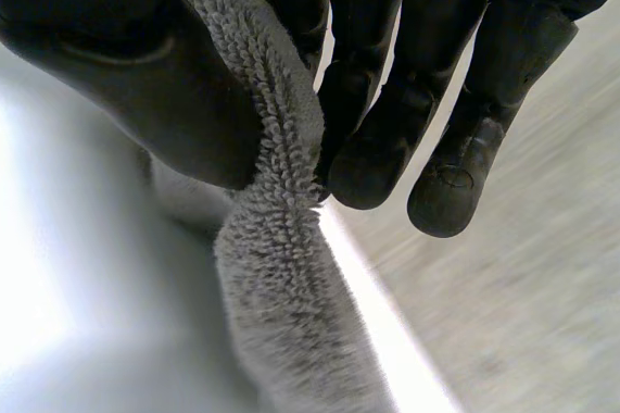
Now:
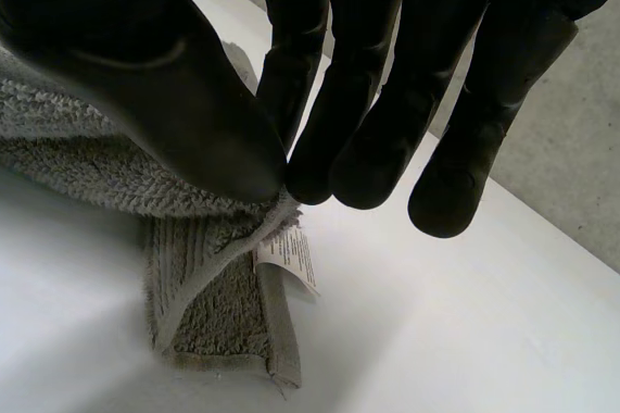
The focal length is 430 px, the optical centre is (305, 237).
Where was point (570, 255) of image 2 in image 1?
out of view
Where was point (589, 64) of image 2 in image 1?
[597, 363]
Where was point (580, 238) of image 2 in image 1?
out of view
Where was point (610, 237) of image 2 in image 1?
out of view
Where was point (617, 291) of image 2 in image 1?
out of view
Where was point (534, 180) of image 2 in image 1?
out of view
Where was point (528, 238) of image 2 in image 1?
out of view
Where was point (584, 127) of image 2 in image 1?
out of view
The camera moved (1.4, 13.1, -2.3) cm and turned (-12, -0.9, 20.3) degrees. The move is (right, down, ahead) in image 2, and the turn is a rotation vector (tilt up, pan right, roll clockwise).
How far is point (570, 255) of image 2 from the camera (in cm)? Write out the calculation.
Match in image 1: out of view, so can't triangulate
Depth by eye ≈ 53.3 cm
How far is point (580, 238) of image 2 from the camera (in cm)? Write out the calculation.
Match in image 1: out of view, so can't triangulate
Depth by eye ≈ 58.6 cm
